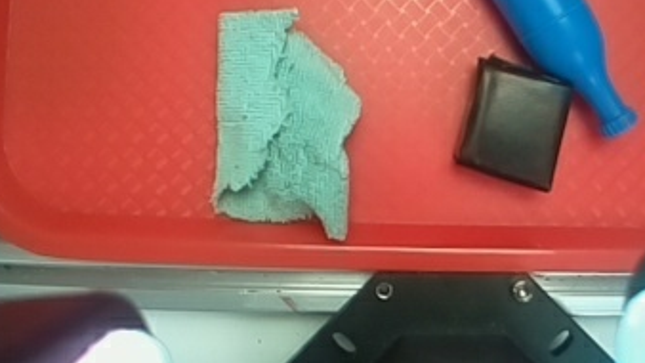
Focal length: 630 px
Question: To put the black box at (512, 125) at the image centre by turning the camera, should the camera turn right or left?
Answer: right

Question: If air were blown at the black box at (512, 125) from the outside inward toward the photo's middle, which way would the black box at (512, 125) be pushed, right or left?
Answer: left

